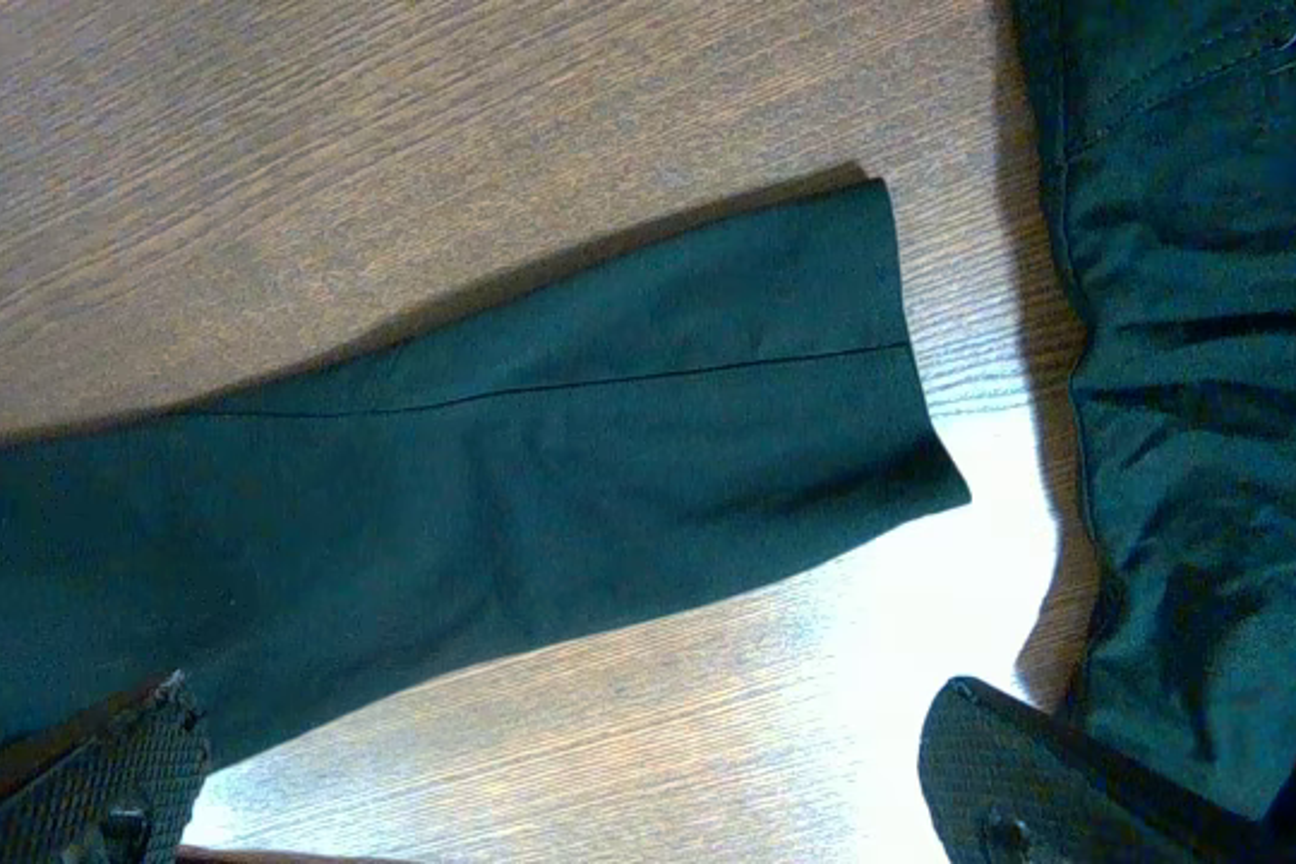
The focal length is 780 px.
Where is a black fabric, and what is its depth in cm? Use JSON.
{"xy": [454, 502], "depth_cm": 30.6}
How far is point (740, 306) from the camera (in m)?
0.27
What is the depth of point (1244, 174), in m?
0.23
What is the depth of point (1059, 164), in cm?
24.2
